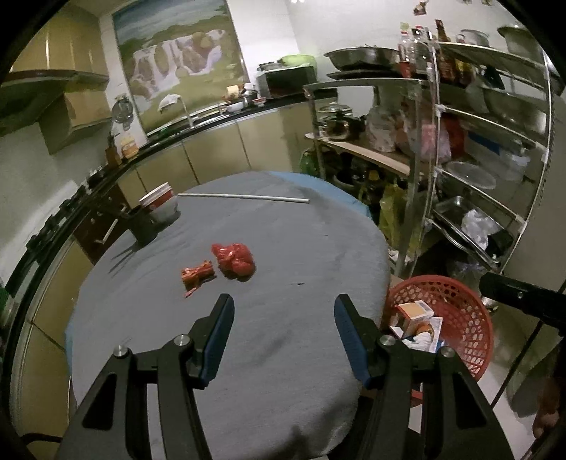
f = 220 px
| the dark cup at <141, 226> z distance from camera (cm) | 54.2 |
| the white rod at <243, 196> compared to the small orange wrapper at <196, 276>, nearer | small orange wrapper |
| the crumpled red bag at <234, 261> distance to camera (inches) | 14.7 |
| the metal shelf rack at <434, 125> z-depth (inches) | 16.0 |
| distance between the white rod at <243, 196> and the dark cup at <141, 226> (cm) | 32.5 |
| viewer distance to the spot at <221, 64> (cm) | 148.9 |
